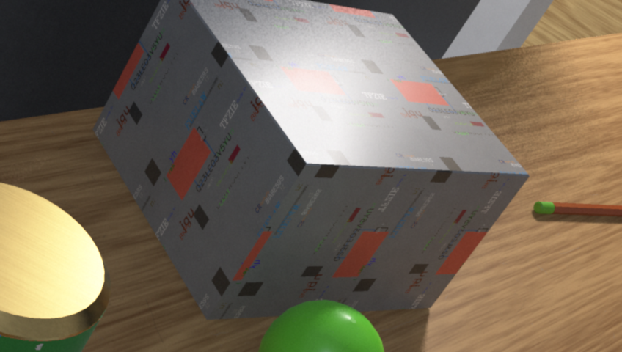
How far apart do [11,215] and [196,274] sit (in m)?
0.22

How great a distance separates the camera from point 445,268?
2.285ft

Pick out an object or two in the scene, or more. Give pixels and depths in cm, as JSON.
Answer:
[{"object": "box", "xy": [302, 157], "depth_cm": 57.1}]

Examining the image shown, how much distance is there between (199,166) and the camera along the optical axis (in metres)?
0.62

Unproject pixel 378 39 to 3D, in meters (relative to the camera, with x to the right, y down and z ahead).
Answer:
(0.036, -0.073, 0.709)

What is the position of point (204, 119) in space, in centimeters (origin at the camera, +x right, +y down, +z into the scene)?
(-5.0, -2.7, 62.1)

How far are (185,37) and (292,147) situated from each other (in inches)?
3.74

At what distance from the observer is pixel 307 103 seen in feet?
2.01

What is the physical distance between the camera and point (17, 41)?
0.91 metres

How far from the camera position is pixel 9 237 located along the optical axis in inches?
15.60

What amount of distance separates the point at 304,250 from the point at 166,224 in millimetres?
72

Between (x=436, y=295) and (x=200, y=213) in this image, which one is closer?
(x=200, y=213)

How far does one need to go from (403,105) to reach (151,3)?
0.38 metres

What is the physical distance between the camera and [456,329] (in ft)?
2.35

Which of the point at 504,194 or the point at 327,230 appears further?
the point at 504,194

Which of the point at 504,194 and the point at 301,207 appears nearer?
the point at 301,207

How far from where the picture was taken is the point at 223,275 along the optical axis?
0.61 meters

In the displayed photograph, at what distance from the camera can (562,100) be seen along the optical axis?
1.05 m
